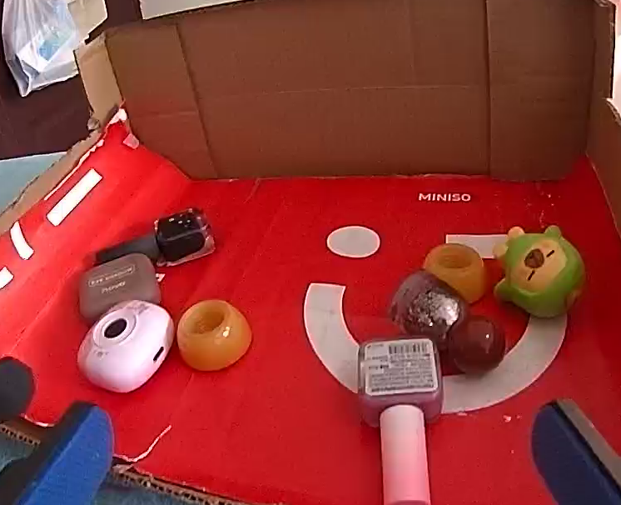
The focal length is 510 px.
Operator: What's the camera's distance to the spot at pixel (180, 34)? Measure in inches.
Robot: Around 13.3 in.
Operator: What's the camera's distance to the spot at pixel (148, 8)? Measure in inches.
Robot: Around 54.6 in.
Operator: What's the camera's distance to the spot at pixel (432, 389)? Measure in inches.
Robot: Around 7.6 in.
